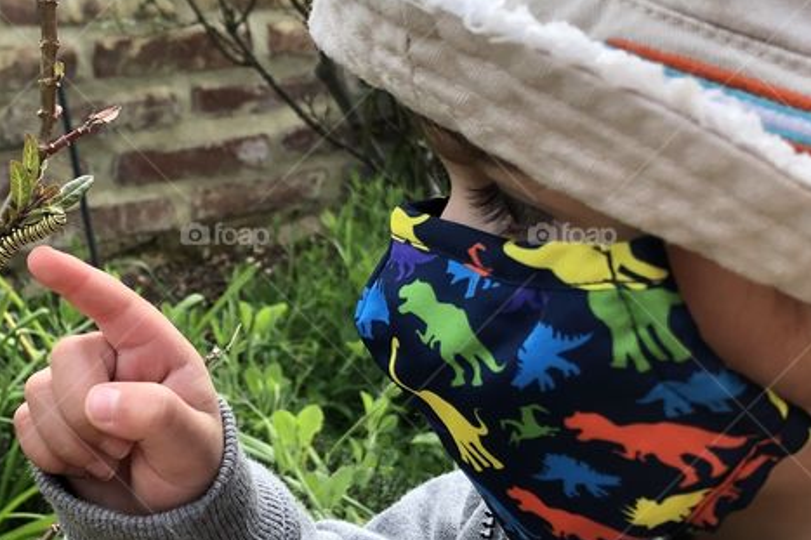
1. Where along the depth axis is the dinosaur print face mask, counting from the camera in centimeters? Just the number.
60.8
